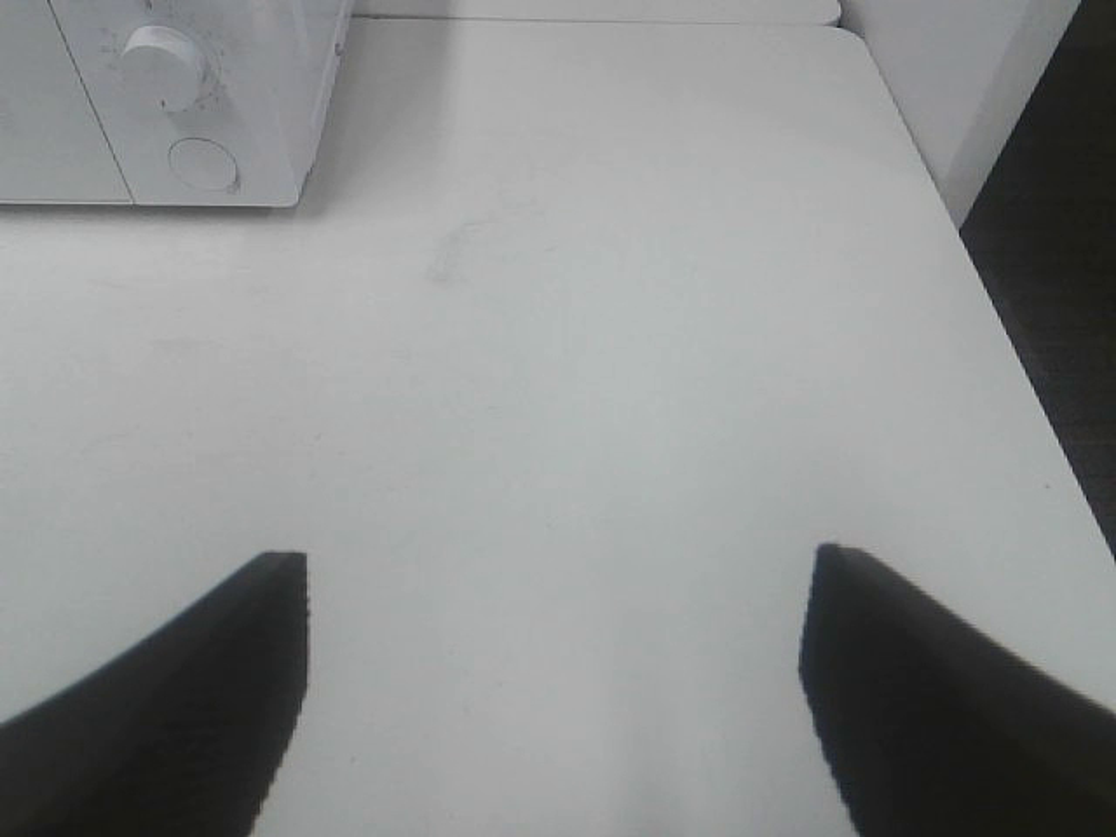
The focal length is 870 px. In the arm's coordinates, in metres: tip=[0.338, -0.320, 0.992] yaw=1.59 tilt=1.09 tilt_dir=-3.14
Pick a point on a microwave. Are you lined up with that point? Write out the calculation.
Microwave: at (152, 103)
Spot straight below the gripper: below the picture
Offset right in the picture ≈ -0.187 m
Offset up in the picture ≈ 0.331 m
Picture right, in the arm's axes = (cos(yaw), sin(yaw)) = (cos(1.59), sin(1.59)) = (-0.019, 1.000)
Picture up, in the arm's axes = (-sin(yaw), cos(yaw)) = (-1.000, -0.019)
Move = offset right × picture right + offset up × picture up = -0.187 × (-0.019, 1.000) + 0.331 × (-1.000, -0.019) = (-0.327, -0.193) m
Goal = tip + move = (0.338, -0.320) + (-0.327, -0.193) = (0.011, -0.513) m
Length of the move = √((-0.327)² + (-0.193)²) = 0.380 m
Lined up (within 0.02 m)? 0.380 ≥ 0.02, so no
